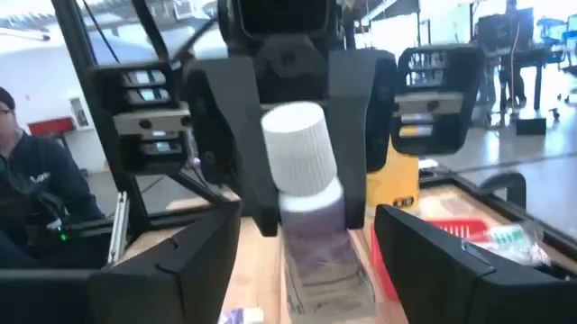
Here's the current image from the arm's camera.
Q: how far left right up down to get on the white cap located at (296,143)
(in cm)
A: Left 0.8 centimetres and up 3.5 centimetres
